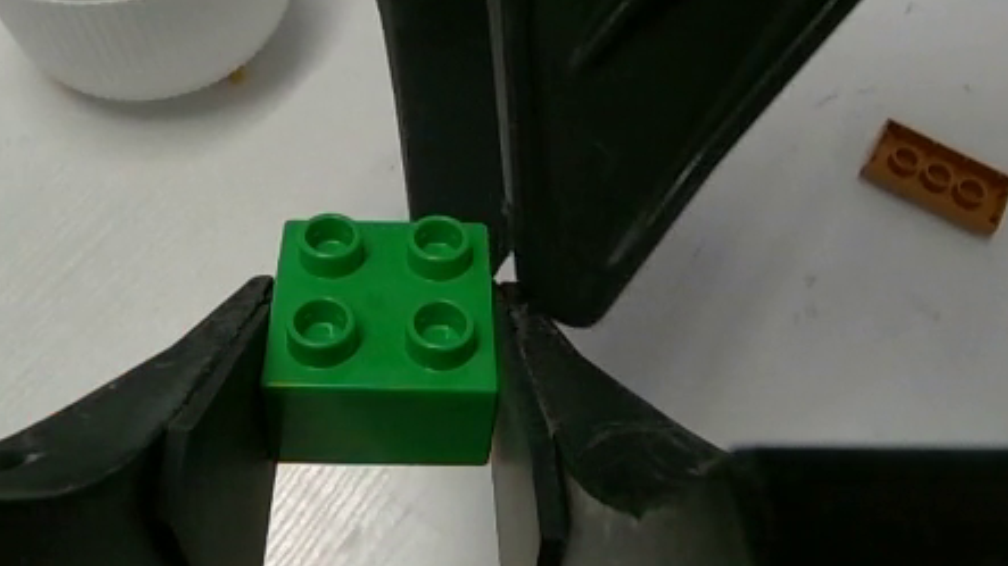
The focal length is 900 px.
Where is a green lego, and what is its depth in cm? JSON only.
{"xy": [383, 351], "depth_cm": 11.9}
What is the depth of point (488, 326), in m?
0.122
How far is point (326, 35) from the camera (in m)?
0.471
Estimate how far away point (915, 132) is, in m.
0.432
